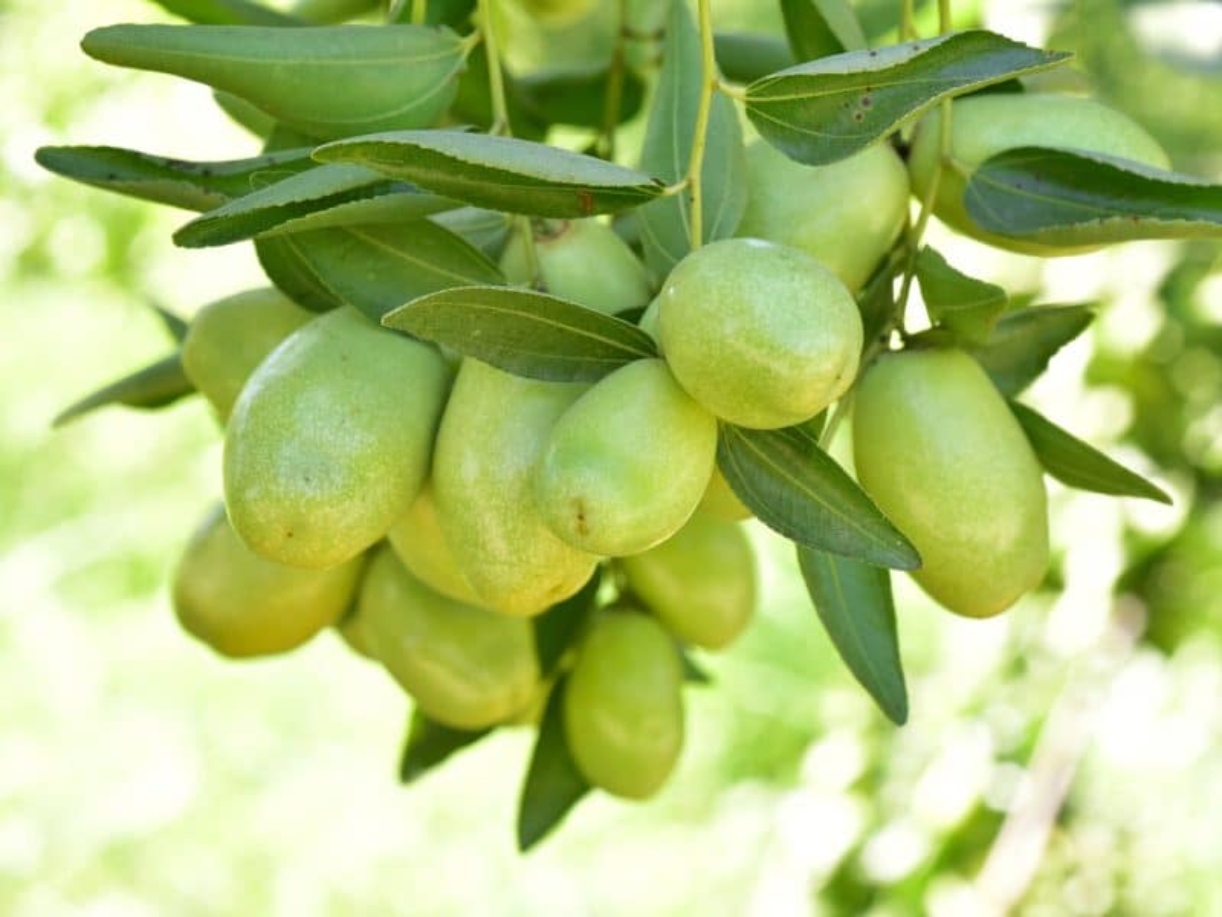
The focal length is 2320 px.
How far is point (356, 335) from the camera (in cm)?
35.9
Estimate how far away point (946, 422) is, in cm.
36.7
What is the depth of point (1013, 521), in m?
0.368
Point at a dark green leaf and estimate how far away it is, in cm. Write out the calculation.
Pixel: (498, 173)
Opposite edges: (318, 149), (657, 194)
Span in pixels = sqrt((657 - 318)^2 + (194 - 149)^2) = 342 px
True span: about 4.8 cm
Depth = focal length * true span / span in pixels = 2320 * 4.8 / 342 = 32.6 cm
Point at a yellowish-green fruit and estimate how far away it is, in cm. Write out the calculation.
Pixel: (953, 479)
Opposite edges: (898, 353), (1011, 604)
Span in pixels = sqrt((1011 - 898)^2 + (604 - 353)^2) = 275 px
True span: about 4.4 cm
Depth = focal length * true span / span in pixels = 2320 * 4.4 / 275 = 37.1 cm
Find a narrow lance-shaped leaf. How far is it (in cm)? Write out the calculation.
Pixel: (304, 69)
Opposite edges: (81, 45), (454, 84)
Span in pixels = sqrt((454 - 81)^2 + (84 - 45)^2) = 375 px
True span: about 5.9 cm
Depth = focal length * true span / span in pixels = 2320 * 5.9 / 375 = 36.5 cm
